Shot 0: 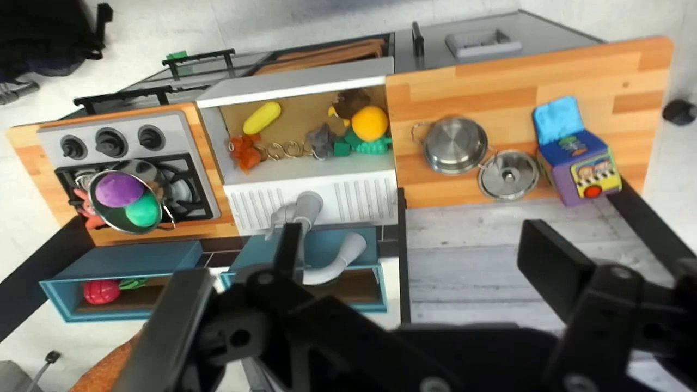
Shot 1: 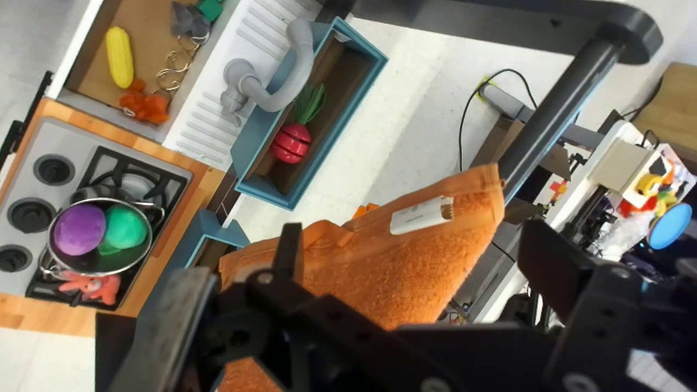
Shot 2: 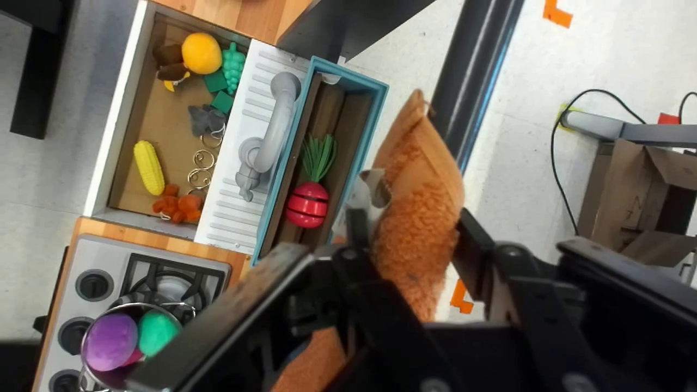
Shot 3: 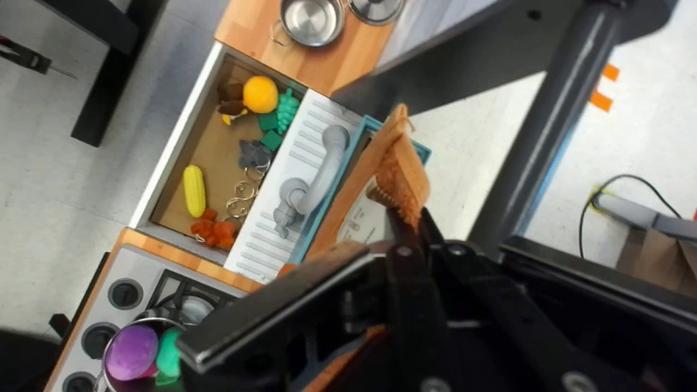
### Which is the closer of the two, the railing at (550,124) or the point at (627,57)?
railing at (550,124)

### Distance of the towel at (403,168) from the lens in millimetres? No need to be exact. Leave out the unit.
161

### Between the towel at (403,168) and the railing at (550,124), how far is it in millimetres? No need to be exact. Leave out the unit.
74

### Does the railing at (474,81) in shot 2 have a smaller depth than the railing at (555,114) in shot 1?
Yes

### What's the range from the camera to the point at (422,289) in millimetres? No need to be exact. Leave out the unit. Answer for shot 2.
152

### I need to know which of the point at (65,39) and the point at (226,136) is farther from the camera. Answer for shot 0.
point at (65,39)

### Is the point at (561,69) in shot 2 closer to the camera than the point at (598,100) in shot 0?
No

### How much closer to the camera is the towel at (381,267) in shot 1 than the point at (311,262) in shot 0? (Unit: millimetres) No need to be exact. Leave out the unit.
328

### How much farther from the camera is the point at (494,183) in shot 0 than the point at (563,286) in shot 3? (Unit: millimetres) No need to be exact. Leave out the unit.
553

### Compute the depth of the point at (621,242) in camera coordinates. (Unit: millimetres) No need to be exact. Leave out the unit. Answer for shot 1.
1490

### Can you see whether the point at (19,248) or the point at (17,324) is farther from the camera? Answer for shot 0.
point at (19,248)

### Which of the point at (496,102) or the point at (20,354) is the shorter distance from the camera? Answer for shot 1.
point at (20,354)

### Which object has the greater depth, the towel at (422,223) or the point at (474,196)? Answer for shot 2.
point at (474,196)

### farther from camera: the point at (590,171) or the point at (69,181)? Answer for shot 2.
point at (590,171)

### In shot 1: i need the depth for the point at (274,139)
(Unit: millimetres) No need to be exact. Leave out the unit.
556

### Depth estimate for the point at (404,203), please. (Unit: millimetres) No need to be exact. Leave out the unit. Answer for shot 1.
294

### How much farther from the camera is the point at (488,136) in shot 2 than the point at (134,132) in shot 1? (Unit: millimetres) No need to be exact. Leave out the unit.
849

